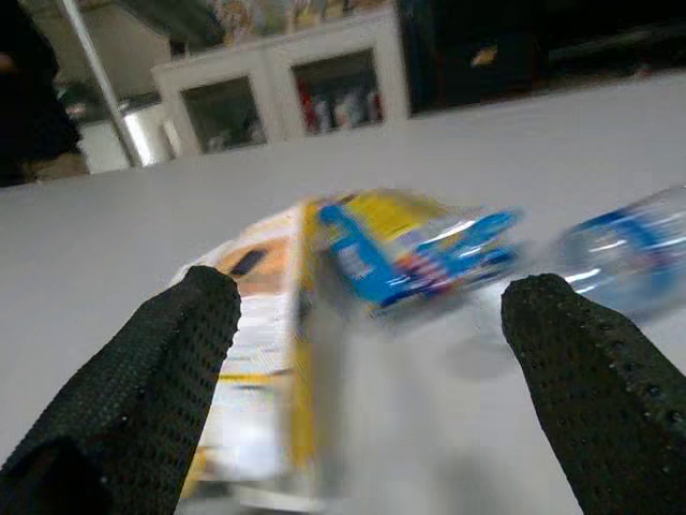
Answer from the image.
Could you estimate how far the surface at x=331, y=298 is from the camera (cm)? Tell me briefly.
The estimated depth of the surface at x=331, y=298 from the camera is 29.2 cm.

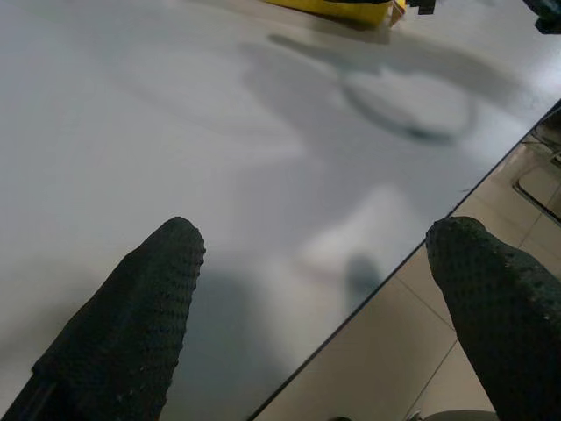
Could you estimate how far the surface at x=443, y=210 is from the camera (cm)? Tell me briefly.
The estimated depth of the surface at x=443, y=210 from the camera is 18.6 cm.

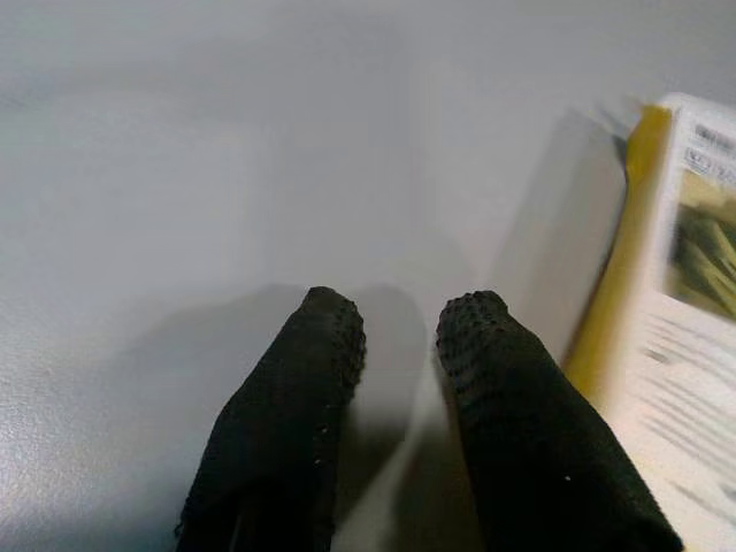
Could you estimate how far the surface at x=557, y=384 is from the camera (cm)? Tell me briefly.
The estimated depth of the surface at x=557, y=384 from the camera is 7.1 cm.

